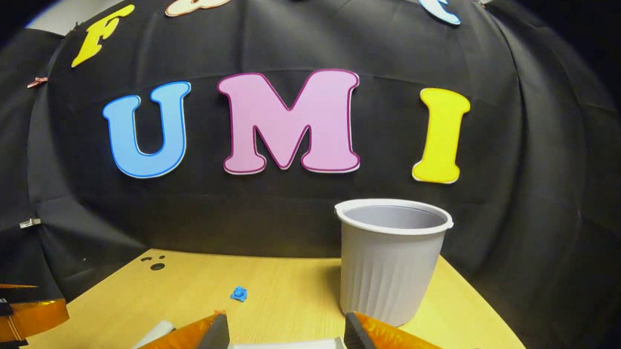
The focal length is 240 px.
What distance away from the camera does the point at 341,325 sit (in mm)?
391

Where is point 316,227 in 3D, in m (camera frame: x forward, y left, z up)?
(0.678, -0.018, -0.174)

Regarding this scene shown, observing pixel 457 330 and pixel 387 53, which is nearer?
pixel 457 330

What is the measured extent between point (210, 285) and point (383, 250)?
1.534 feet

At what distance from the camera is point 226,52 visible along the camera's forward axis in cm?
58.0

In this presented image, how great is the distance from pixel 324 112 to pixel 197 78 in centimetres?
38.6

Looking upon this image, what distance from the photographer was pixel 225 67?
0.591 metres

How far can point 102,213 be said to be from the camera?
0.623m

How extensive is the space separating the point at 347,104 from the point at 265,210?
1.347 feet

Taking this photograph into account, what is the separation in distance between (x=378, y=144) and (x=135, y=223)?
0.842 metres

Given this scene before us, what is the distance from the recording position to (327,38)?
58.5 centimetres

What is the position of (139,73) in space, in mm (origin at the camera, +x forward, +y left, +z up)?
(555, 524, 409)

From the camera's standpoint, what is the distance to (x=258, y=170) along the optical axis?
2.107 ft

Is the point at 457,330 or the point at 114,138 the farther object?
the point at 114,138

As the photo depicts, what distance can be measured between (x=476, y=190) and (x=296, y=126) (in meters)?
0.616

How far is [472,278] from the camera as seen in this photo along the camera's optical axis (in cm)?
70.0

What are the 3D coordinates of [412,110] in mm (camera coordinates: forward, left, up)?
(623, -294, 221)

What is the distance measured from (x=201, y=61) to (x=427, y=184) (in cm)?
77.7

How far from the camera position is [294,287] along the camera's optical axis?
544 millimetres

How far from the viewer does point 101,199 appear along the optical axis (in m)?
0.615

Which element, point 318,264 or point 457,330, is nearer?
point 457,330
